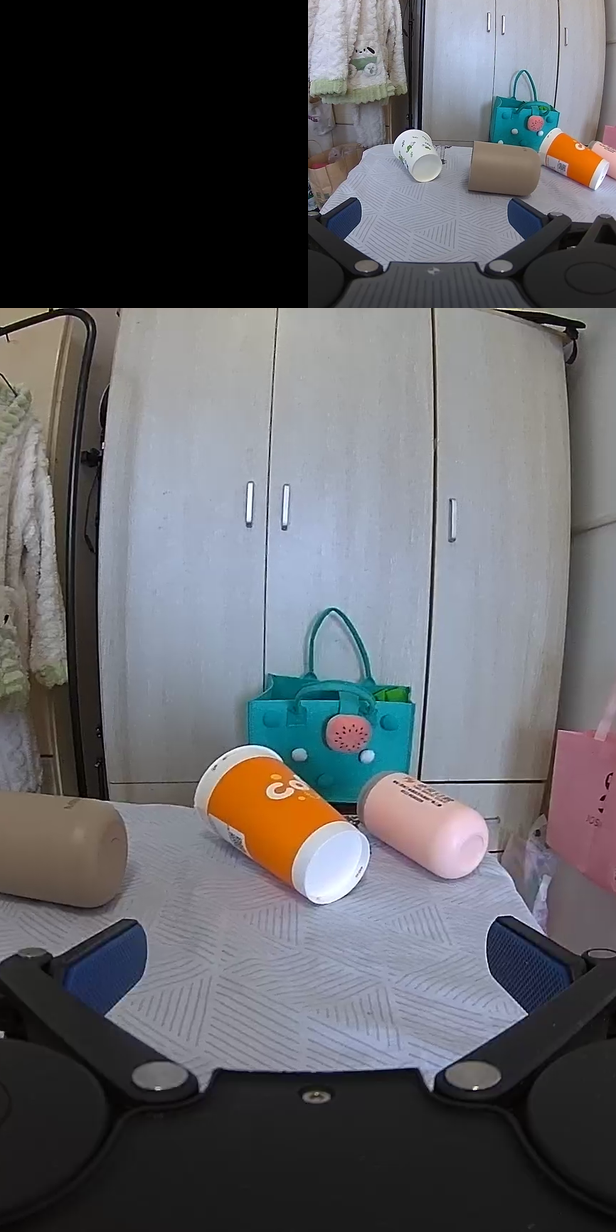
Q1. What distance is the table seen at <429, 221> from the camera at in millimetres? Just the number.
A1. 272

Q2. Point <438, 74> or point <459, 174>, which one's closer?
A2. point <459, 174>

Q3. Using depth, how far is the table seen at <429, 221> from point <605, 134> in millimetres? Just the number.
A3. 1100

